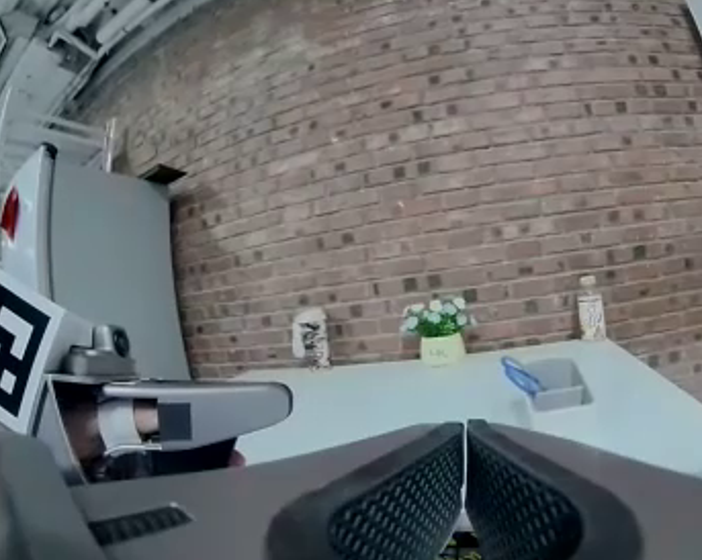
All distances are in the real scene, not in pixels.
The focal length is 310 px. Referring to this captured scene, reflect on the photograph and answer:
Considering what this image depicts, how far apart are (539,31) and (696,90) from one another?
57.1 cm

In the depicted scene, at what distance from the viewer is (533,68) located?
0.712 metres

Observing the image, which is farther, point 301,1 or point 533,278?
point 301,1

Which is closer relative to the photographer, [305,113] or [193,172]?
[305,113]

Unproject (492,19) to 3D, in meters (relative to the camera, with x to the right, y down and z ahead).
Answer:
(0.387, -0.868, 0.753)

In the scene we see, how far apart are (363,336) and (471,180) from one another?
58.4cm

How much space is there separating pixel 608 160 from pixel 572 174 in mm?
127

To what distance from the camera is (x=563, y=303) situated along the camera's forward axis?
724 mm

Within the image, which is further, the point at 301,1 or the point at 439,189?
the point at 301,1

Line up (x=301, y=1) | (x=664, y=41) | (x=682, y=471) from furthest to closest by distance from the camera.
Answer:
(x=301, y=1), (x=664, y=41), (x=682, y=471)

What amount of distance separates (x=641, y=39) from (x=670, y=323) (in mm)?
958

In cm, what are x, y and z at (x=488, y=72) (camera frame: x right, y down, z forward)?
(37.5, -65.0, 77.5)

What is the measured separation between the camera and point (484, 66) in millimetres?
779

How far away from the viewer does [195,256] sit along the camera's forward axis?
4.270ft

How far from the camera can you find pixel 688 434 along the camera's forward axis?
206 mm

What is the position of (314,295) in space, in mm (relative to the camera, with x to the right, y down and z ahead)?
(-121, 50, 1063)

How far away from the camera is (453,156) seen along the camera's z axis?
2.753 feet

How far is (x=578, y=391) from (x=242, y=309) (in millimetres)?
1120

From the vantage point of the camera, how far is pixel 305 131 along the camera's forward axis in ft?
3.443

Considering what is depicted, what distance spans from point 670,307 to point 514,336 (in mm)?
497

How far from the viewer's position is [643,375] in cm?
38.0

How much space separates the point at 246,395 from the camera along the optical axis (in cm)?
17.5

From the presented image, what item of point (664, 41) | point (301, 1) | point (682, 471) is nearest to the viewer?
point (682, 471)
